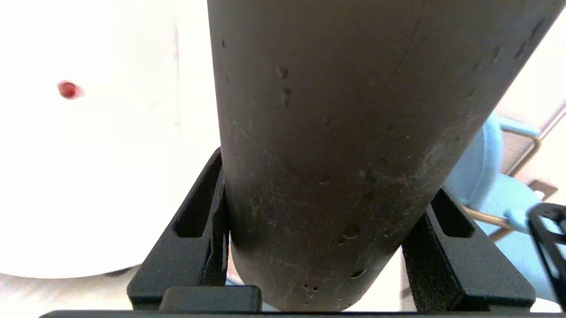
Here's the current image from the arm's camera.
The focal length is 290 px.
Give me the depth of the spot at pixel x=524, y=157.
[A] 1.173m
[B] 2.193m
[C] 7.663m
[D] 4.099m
A
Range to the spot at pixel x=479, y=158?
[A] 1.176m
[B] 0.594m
B
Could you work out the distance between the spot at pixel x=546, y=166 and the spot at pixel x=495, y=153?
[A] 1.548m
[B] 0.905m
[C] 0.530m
B
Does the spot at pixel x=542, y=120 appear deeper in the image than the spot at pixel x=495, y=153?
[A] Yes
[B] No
A
